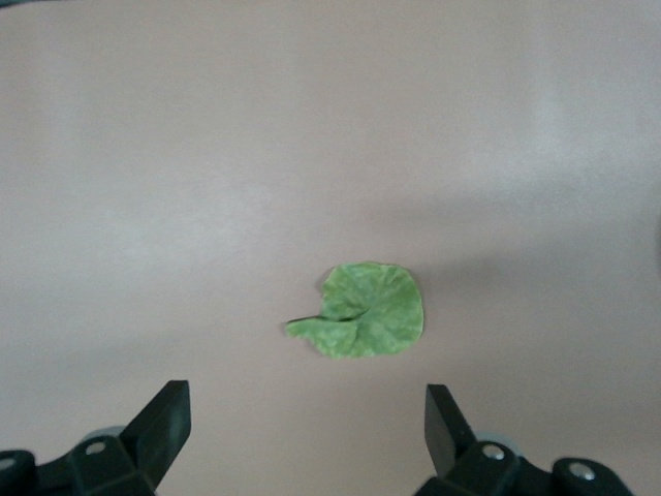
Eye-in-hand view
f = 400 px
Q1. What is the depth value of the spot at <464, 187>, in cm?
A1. 42.8 cm from the camera.

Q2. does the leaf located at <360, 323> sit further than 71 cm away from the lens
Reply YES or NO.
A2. NO.

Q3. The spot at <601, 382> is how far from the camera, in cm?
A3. It's 44.5 cm away.

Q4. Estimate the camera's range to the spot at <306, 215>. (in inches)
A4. Roughly 16.9 in from the viewpoint.

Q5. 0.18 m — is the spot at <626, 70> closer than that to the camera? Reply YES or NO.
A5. NO.

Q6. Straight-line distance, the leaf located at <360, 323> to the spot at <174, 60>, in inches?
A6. Somewhere around 13.4 in.

